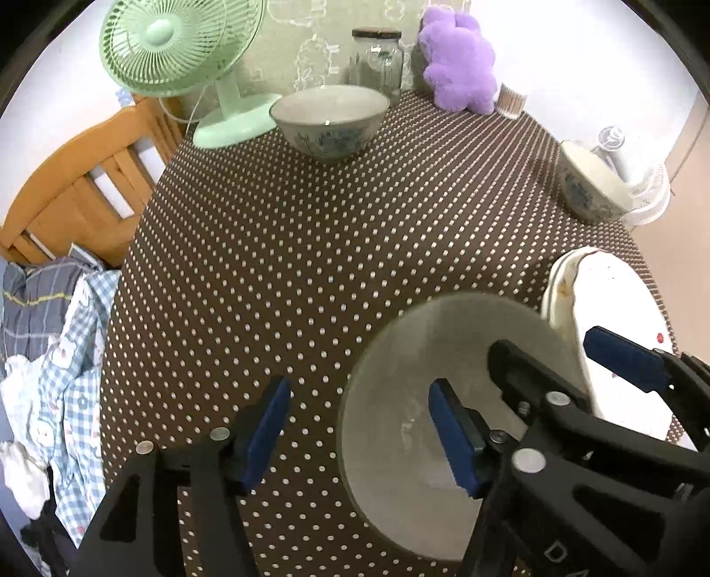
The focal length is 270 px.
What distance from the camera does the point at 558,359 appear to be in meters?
0.110

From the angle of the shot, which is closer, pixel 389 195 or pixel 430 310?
pixel 430 310

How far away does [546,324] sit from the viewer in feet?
0.372

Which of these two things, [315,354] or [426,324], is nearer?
[426,324]

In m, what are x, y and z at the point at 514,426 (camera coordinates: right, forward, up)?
(0.090, 0.127, -0.067)

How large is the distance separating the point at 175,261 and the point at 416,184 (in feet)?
0.830

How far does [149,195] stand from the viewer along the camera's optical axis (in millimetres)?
461

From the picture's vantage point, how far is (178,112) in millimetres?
325

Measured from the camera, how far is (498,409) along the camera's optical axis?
0.133 m

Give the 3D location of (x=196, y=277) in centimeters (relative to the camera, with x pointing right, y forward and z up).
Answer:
(-14.3, 21.0, 2.8)

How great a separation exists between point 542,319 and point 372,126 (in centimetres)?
22.4

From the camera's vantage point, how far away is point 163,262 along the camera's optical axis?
0.218 m

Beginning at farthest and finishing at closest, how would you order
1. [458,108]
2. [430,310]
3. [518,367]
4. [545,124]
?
1. [545,124]
2. [458,108]
3. [430,310]
4. [518,367]

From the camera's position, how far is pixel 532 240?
0.231 metres

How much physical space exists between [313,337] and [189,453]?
5.13 inches

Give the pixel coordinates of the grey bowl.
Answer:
(417, 400)

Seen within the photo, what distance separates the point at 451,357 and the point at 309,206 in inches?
7.53

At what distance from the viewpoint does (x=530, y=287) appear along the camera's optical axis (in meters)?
0.207
